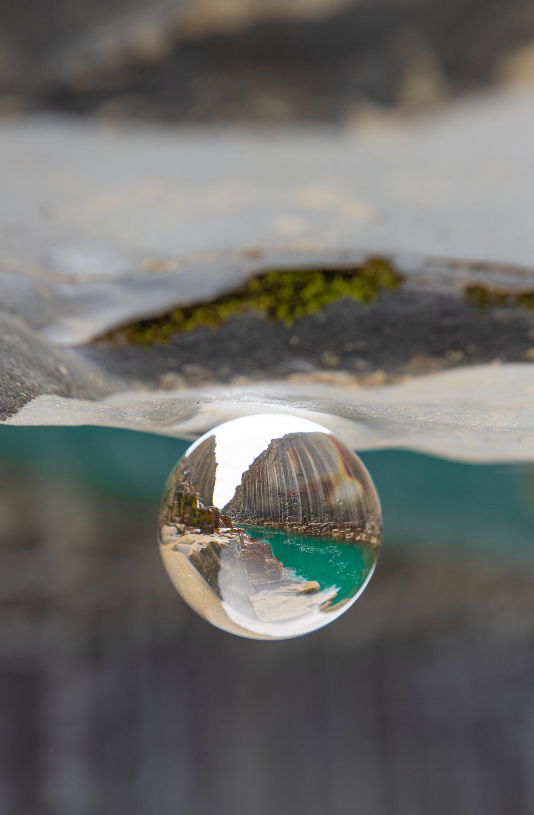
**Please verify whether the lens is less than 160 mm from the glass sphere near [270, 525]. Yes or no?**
no

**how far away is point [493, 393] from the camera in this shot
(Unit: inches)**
~9.7 in

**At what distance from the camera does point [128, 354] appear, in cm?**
~25.5 cm

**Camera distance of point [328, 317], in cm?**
~24.5 cm

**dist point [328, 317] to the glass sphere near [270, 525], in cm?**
~9.0 cm

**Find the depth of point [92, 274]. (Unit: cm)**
~24.4 cm

